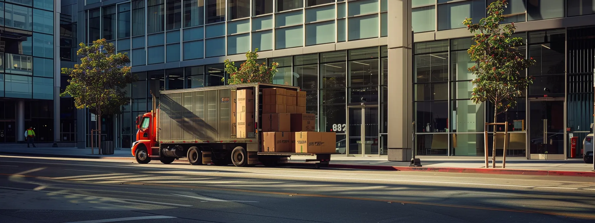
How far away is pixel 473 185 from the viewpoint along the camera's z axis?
1357 cm

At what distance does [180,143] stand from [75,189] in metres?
11.9

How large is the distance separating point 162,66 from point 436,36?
19822 millimetres

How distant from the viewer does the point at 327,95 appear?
103ft

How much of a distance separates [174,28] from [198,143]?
16413 mm

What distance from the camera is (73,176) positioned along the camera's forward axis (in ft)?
58.3

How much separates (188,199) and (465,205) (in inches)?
206

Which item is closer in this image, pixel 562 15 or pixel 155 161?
pixel 562 15

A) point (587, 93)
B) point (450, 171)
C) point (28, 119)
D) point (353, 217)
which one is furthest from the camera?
point (28, 119)

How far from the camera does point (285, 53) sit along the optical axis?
3284 cm

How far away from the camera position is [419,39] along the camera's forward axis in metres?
28.5

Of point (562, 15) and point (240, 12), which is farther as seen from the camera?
point (240, 12)

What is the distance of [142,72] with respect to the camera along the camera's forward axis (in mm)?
40938

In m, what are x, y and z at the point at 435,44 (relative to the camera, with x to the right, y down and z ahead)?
(6.92, -3.37, 28.30)

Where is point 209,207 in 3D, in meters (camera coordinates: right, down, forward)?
(-1.57, 1.70, 10.00)

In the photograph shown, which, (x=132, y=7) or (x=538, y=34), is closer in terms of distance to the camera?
(x=538, y=34)

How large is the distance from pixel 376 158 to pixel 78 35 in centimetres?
2970

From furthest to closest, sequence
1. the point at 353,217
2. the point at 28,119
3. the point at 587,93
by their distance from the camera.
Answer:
the point at 28,119 > the point at 587,93 > the point at 353,217

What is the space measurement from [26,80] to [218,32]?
29582mm

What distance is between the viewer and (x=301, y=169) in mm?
21953

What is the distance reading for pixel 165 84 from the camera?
3916 cm

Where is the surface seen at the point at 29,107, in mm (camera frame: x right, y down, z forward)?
(-27507, -392, 57875)

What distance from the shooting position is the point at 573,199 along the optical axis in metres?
10.8
